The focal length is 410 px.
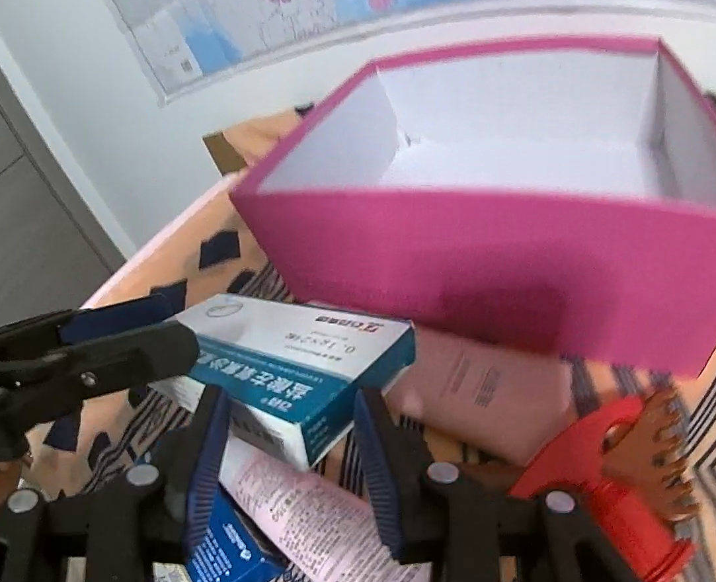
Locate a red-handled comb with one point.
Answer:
(616,476)

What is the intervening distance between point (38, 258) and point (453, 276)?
4.601 ft

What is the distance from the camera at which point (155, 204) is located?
1.00m

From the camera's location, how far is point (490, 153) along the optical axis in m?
0.36

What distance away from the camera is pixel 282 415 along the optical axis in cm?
11.0

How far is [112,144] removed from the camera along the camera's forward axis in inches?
34.92

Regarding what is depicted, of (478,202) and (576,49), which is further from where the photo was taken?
(576,49)

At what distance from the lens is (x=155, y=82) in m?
0.63

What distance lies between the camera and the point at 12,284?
98.0cm

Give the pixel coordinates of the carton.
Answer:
(299, 370)

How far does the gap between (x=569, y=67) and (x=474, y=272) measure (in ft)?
0.79

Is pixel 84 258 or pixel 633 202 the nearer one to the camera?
pixel 633 202

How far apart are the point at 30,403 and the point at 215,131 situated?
0.68 metres

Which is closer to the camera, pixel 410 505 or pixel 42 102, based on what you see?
pixel 410 505

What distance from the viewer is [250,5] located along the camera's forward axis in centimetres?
43.0

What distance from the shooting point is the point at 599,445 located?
14.1 centimetres

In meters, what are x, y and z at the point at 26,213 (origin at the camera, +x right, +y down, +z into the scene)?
(-1.077, -0.267, 0.998)

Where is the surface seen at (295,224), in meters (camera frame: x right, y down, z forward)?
(-0.035, -0.038, 0.231)

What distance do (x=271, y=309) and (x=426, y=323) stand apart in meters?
0.11
